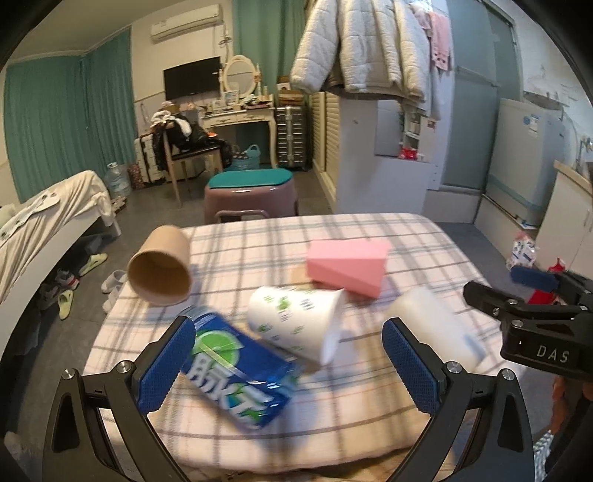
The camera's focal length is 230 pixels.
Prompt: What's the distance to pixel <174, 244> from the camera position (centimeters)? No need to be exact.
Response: 27 cm.

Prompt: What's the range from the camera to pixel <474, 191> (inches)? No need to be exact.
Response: 49 in.

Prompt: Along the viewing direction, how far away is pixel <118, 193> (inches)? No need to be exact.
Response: 83 in.

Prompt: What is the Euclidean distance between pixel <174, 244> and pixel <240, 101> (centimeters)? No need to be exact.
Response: 246 cm.

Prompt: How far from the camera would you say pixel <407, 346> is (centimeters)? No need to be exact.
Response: 8 cm.

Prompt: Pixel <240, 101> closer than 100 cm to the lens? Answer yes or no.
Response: No.

